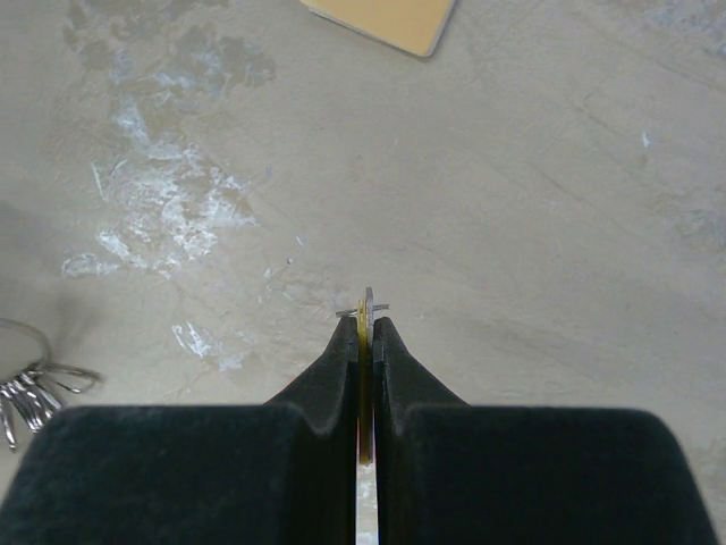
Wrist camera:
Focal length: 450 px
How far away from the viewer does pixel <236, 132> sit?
approximately 257 mm

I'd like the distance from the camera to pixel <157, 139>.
approximately 257 mm

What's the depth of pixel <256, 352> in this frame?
approximately 255 mm

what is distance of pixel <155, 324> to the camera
approximately 256 mm

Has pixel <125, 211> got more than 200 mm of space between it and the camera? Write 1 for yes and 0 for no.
1

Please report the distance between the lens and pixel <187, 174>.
approximately 257 mm

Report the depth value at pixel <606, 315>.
approximately 254 mm

